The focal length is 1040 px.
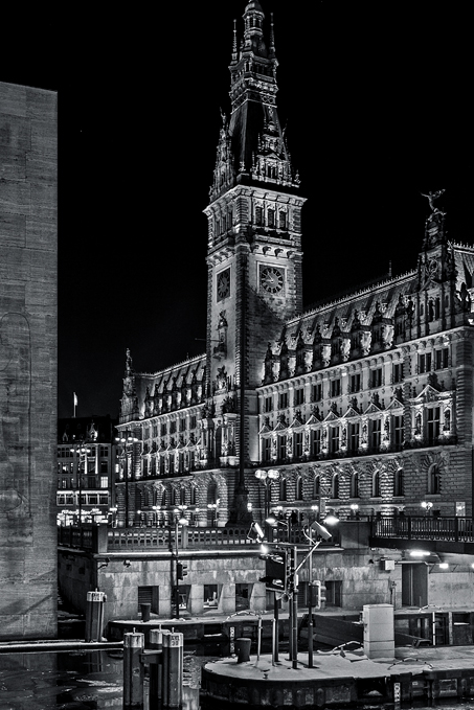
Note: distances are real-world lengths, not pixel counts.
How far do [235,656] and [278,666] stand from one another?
421cm

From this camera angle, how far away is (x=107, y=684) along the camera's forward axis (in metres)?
40.8

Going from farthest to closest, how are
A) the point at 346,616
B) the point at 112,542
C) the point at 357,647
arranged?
the point at 112,542 > the point at 346,616 > the point at 357,647

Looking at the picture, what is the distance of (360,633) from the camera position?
4775cm

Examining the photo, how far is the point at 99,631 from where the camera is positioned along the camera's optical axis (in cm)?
5187

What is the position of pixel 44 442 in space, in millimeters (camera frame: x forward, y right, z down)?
(46054, -8520, 3882)

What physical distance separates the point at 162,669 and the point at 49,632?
13.7 metres

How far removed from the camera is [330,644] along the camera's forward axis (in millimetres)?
50974

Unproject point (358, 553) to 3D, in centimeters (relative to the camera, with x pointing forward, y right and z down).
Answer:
(6440, 743, 1217)

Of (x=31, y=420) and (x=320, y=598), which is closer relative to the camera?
(x=31, y=420)

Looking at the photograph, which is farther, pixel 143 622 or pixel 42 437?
pixel 143 622

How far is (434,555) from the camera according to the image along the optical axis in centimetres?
5920

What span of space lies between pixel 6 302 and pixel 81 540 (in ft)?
88.7

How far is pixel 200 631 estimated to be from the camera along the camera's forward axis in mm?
53911

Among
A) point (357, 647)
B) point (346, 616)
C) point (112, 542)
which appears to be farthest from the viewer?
point (112, 542)

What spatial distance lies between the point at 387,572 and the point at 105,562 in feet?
57.5

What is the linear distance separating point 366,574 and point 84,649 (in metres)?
25.2

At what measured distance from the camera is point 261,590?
210 feet

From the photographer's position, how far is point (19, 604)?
147 feet

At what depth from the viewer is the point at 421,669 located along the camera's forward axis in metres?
39.6

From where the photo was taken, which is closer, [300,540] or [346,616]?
[346,616]

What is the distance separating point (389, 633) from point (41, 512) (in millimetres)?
15693

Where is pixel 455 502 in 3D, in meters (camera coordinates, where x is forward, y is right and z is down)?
(78.38, 16.32, 10.99)
